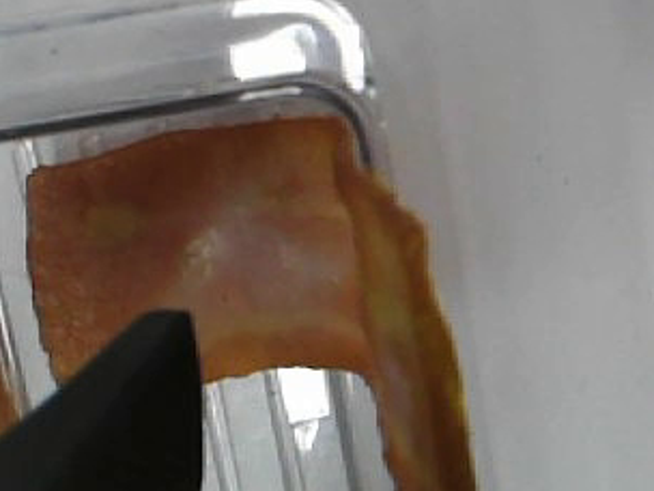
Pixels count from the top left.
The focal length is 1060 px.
Find the distance between the spot at pixel (640,356) and the camera. [cm] Return JSON.
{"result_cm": 18.8}
Out of the spot at pixel (9,470) and the spot at pixel (246,324), which is closer in? Return JSON.
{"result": "spot at pixel (9,470)"}
How far from the camera would you say the spot at pixel (218,158) is (cm)? Return JSON.
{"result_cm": 17.7}
Say how far the spot at pixel (607,354) is from the spot at pixel (218,158). [cm] Return JSON.
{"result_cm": 7.6}
is the spot at pixel (360,481) closer than 10 cm to the camera
Return JSON.
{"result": false}
I'd like the distance from the camera to the spot at pixel (607,354). [cm] Return JSON.
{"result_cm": 18.8}
how far away is the spot at pixel (640,356) from the spot at pixel (9,470)
[cm] Return JSON.
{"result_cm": 12.6}
Please tell me the depth of the spot at pixel (637,268) as seen from the camera. [cm] Return JSON.
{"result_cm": 18.3}
